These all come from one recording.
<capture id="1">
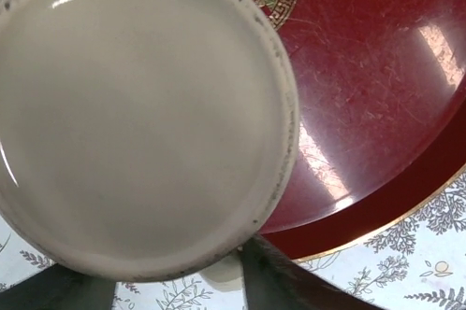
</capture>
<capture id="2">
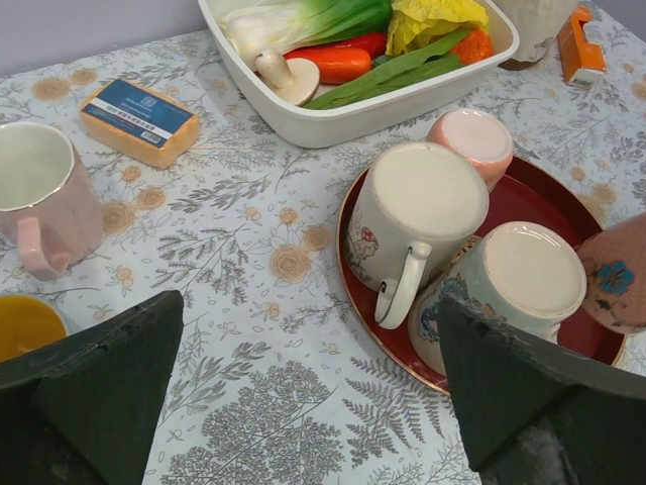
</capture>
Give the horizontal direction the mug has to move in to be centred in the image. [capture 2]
Right.
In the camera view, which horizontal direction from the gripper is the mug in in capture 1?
Left.
